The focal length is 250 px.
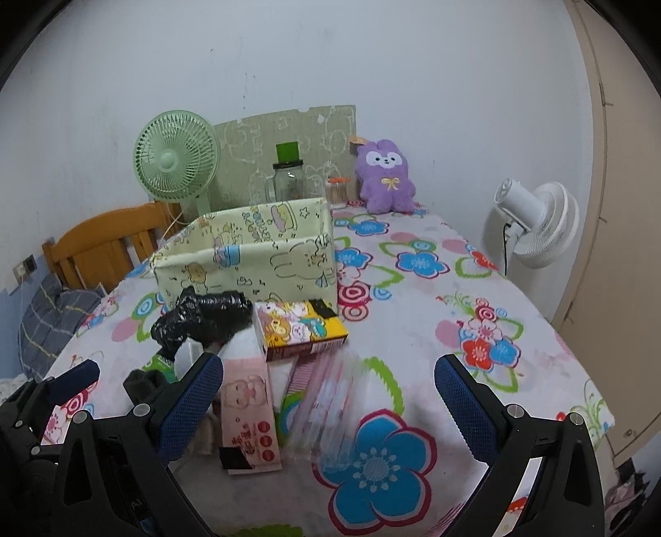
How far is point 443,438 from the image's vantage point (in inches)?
5.65

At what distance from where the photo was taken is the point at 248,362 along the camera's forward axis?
19.2 centimetres

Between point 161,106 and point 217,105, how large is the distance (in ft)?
0.65

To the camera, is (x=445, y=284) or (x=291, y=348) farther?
(x=445, y=284)

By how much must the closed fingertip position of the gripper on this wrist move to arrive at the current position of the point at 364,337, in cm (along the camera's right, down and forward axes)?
(3.4, 1.7, 11.4)

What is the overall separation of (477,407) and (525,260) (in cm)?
73.5

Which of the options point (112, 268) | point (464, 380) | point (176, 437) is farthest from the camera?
point (112, 268)

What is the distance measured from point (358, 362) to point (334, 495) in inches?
4.34

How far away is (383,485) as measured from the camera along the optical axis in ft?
0.40

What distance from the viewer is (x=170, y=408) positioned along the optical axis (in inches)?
2.47

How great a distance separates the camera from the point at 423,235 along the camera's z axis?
444 millimetres

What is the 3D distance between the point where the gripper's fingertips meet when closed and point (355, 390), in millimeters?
82

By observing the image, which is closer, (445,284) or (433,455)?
(433,455)

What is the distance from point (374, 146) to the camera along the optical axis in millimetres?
587

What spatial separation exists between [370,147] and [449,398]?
0.64 m

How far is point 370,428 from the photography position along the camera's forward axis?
0.530ft

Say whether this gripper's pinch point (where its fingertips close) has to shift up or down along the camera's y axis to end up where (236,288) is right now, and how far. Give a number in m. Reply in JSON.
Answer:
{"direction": "up", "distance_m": 0.031}

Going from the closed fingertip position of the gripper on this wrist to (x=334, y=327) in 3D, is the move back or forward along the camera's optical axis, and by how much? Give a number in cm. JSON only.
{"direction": "forward", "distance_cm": 8.7}

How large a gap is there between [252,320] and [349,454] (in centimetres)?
14.5

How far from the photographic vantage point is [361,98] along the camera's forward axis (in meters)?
0.55

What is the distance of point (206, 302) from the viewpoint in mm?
211

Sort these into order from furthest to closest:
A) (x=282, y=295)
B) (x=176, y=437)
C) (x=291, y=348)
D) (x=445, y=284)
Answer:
(x=445, y=284)
(x=282, y=295)
(x=291, y=348)
(x=176, y=437)

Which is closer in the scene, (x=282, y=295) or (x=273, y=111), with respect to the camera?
(x=282, y=295)

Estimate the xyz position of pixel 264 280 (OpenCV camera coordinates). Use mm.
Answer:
(-61, -3, 236)

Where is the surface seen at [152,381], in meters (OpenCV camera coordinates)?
(-0.124, 0.069, 0.137)

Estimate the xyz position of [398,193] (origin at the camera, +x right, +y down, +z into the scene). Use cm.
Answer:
(16.1, -20.8, 54.7)

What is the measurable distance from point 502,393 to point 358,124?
0.68 metres
